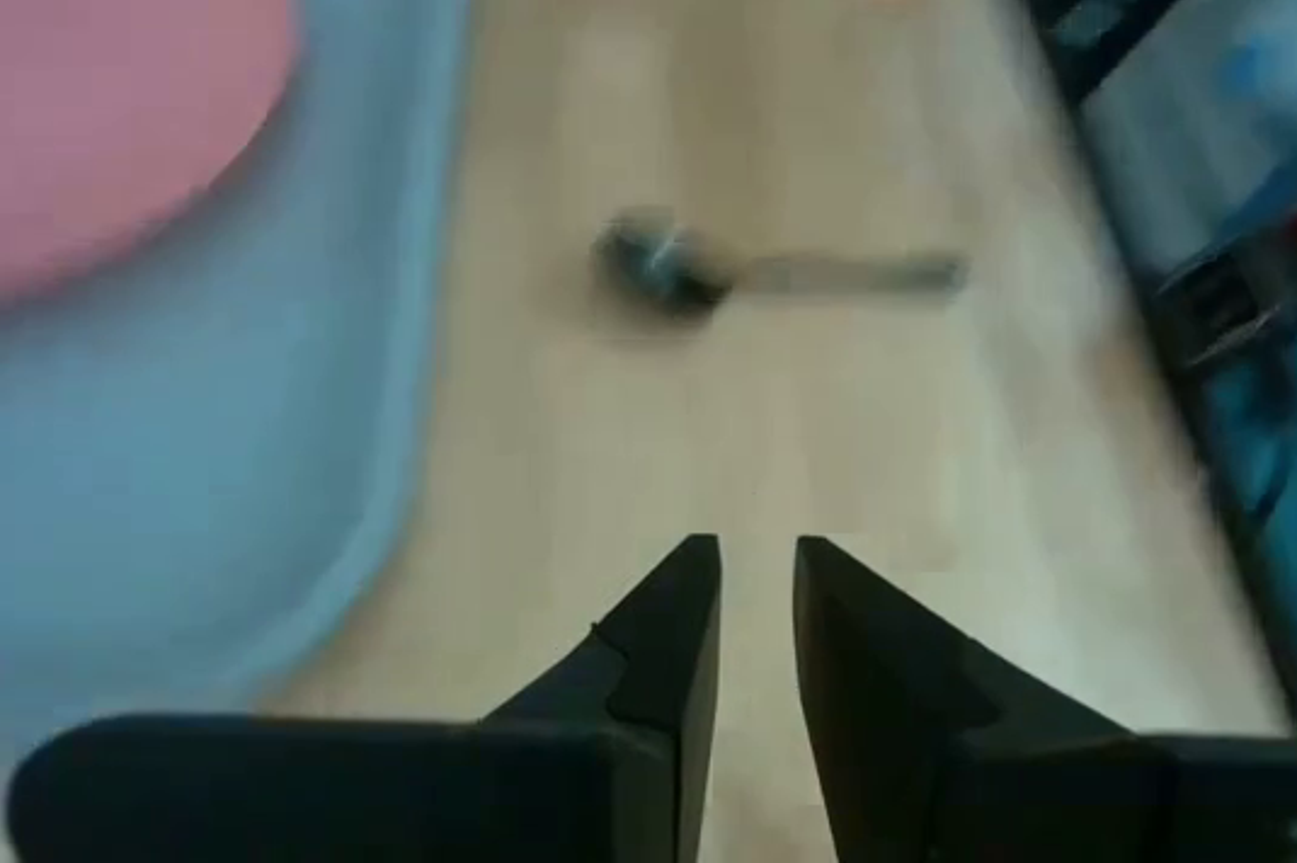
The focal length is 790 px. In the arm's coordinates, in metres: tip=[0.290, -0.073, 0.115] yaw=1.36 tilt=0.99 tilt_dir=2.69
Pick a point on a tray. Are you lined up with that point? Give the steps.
Tray: pixel (158, 430)
Going straight down, the gripper lands at: (563, 752)
Gap right in the image ≈ -0.115 m
Gap up in the image ≈ 0.069 m
Image right, in the arm's axes = (cos(yaw), sin(yaw)) = (cos(1.36), sin(1.36)) = (0.209, 0.978)
Image up, in the arm's axes = (-sin(yaw), cos(yaw)) = (-0.978, 0.209)
Move = gap right · image right + gap up · image up = -0.115 · (0.209, 0.978) + 0.069 · (-0.978, 0.209) = (-0.092, -0.098) m
Goal = tip + move = (0.290, -0.073) + (-0.092, -0.098) = (0.198, -0.171) m
Length of the move = √((-0.092)² + (-0.098)²) = 0.134 m
Lined up (within 0.02 m)? 0.134 ≥ 0.02, so no
